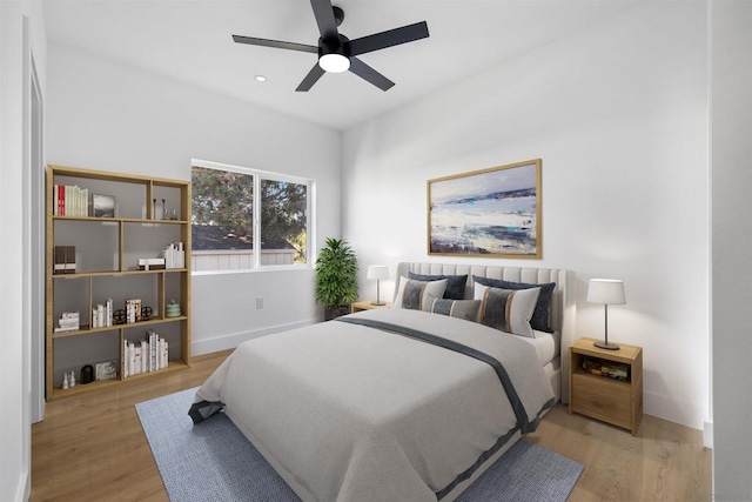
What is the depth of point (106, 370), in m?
3.023
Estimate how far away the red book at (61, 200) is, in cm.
270.7
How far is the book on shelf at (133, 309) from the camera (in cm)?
310.0
